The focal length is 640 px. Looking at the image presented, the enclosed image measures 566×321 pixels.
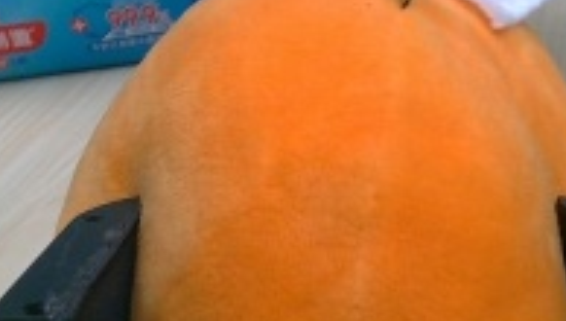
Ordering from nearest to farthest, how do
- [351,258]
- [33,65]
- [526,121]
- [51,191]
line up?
[351,258]
[526,121]
[51,191]
[33,65]

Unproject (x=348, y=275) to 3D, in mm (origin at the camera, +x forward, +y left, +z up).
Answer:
(69, -7, -13)

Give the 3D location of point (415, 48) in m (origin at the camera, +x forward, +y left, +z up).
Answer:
(0.082, -0.017, 0.014)

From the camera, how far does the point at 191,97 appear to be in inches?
3.30

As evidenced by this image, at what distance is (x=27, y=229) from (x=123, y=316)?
156mm

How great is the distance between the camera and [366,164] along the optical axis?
73mm

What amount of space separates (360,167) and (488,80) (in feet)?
0.086

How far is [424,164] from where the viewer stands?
0.241 ft

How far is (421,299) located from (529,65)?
0.051 metres

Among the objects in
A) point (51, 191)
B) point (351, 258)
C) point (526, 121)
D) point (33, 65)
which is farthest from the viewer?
point (33, 65)

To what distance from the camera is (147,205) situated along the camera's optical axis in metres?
0.083

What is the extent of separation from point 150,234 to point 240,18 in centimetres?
3.2

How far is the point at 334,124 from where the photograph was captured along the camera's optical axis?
0.247 feet

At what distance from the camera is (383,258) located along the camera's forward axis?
0.069 metres

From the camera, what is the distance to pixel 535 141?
0.090m

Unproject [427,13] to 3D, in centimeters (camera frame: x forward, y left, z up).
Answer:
(9.0, -2.0, 2.0)

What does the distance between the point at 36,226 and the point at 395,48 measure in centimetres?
17.3

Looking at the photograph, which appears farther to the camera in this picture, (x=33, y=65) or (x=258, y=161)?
(x=33, y=65)

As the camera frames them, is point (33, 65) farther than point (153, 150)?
Yes

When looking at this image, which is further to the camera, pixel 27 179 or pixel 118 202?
pixel 27 179

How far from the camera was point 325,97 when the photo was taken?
78 millimetres

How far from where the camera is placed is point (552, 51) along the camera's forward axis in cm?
28.1

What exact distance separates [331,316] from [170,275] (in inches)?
0.80
